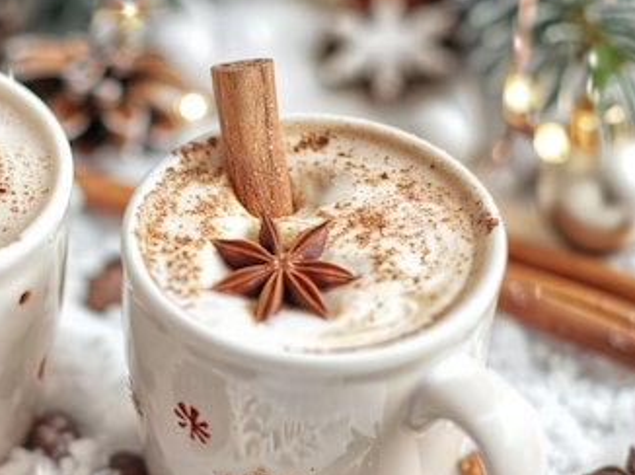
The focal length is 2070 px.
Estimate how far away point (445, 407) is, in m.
0.42
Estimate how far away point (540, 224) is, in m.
0.56
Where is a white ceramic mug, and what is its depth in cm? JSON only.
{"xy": [341, 390], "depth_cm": 42.0}
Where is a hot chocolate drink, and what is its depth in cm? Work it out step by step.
Position in the image: (365, 238)
Opposite edges: (135, 234), (482, 238)
Size in the image = sqrt((482 - 135)^2 + (238 - 234)^2) = 347 px
True size ≈ 7.5 cm
Depth = focal length * true size / size in the image = 2070 * 7.5 / 347 = 44.7 cm
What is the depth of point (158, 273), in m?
0.44
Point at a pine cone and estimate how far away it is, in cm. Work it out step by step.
Position in the image: (102, 90)
Opposite edges: (6, 53), (182, 119)
Size in the image = sqrt((182 - 6)^2 + (119 - 53)^2) = 188 px
True size ≈ 5.3 cm
Depth = focal length * true size / size in the image = 2070 * 5.3 / 188 = 58.4 cm
